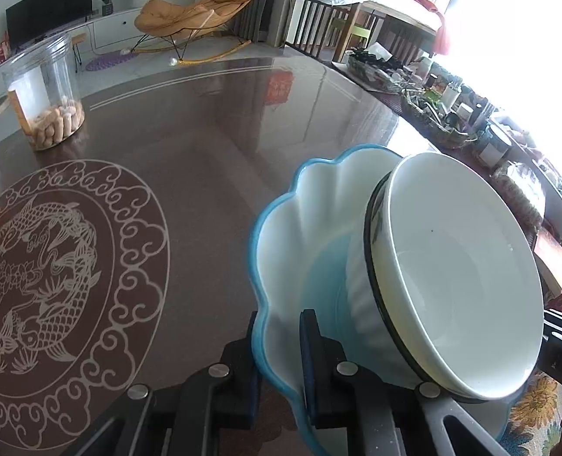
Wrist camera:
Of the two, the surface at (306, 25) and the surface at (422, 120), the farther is the surface at (306, 25).
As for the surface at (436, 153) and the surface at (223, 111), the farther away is the surface at (223, 111).
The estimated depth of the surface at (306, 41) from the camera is 1871 mm.
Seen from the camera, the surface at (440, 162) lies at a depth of 119 mm.
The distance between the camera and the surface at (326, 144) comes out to 359 mm.
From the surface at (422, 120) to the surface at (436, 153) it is 589 mm.
